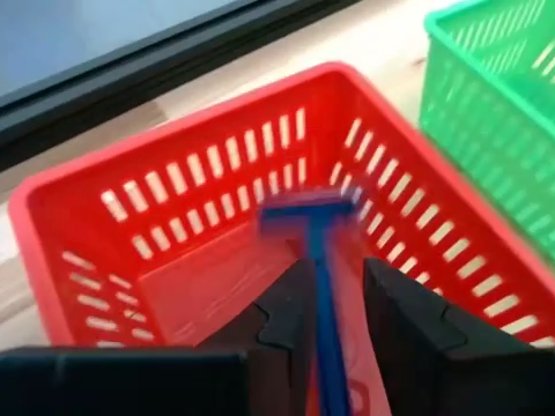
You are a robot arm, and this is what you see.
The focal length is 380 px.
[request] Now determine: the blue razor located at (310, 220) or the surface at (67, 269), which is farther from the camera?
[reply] Probably the blue razor located at (310, 220).
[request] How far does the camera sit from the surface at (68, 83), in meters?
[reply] That's 0.177m.
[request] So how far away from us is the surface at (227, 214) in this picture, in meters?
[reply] Estimated at 0.151m.
